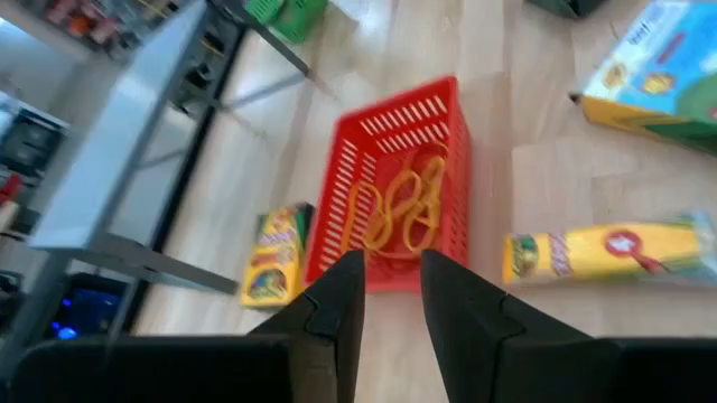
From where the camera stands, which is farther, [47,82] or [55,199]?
[47,82]

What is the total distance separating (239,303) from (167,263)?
86mm

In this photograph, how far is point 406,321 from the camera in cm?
26.2

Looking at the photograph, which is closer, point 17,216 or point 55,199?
point 55,199

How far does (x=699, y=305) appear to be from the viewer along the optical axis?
0.172 meters

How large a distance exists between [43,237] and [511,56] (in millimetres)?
516

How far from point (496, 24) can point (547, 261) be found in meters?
0.240

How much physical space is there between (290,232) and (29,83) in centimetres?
533.4

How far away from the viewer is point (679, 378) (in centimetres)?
3.6

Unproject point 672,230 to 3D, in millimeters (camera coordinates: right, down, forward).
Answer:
(148, 12, 171)

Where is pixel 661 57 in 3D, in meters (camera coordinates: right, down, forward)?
(0.170, -0.084, 0.204)

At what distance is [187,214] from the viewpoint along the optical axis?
0.566 m

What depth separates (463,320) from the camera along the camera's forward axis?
0.073 metres

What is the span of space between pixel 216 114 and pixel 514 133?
0.567 m

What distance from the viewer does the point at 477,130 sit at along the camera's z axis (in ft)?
0.966

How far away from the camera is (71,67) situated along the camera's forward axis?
4.227m

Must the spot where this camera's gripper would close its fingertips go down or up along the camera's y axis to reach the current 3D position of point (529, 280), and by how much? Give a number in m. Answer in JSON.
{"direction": "down", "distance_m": 0.023}

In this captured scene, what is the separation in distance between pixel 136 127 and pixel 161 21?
267.7 centimetres

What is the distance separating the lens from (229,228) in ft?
1.540

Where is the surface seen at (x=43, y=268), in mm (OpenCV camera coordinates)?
(-2004, 400, 2259)

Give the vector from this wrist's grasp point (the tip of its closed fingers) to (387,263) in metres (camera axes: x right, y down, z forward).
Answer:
(0.010, 0.027, 0.173)

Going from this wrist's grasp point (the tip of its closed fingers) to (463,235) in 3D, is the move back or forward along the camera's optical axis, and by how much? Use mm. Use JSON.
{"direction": "forward", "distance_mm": 136}

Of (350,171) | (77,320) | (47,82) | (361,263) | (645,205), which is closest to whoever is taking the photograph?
(361,263)

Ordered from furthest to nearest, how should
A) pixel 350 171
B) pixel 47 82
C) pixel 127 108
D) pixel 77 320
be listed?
pixel 47 82 → pixel 77 320 → pixel 127 108 → pixel 350 171

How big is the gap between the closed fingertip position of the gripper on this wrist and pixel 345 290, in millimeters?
35

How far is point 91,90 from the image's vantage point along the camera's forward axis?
4.289 meters

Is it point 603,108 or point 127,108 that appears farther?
point 127,108
